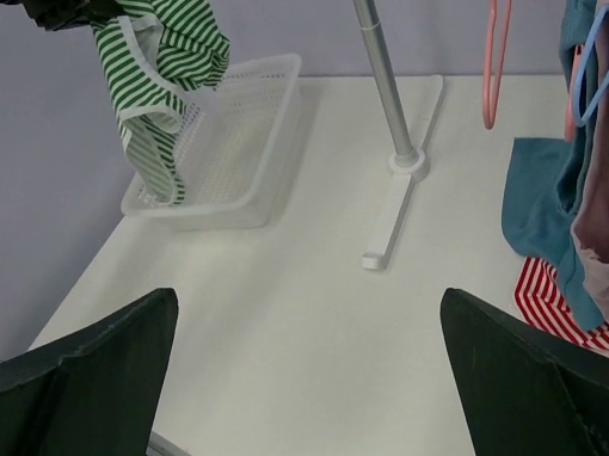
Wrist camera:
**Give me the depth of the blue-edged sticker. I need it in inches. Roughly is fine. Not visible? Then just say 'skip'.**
skip

**Please report the distance between the lens and the spot at (475, 39). I need it in inches. Roughly is fine.**
28 inches

**I want to know how far the white basket is from the camera. I need it in inches. Roughly is fine. Not visible? Then just say 'skip'.**
37 inches

**Camera distance of the spot at (295, 404) in inches? Roughly is fine.**
22 inches

